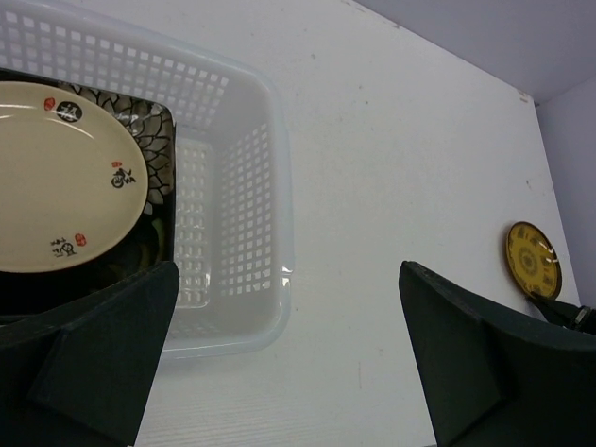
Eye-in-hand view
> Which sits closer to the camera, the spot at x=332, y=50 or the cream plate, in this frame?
The cream plate.
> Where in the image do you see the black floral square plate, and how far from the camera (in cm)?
x=160, y=152, 32.5 cm
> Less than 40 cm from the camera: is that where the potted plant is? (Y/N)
This image doesn't seem to have a potted plant in it.
